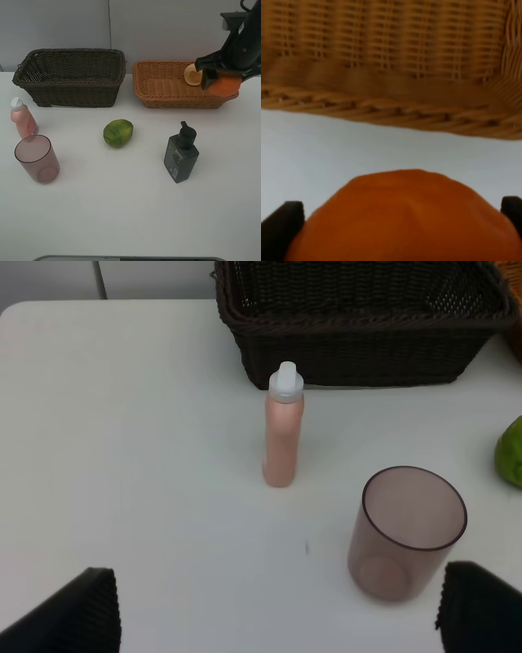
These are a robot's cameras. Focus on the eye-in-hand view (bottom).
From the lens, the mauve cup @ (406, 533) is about 15.8 in away.
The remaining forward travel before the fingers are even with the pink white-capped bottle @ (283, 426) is 11.3 in.
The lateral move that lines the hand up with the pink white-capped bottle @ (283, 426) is 0.5 in to the right.
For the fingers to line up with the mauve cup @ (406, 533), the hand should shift 4.4 in to the right.
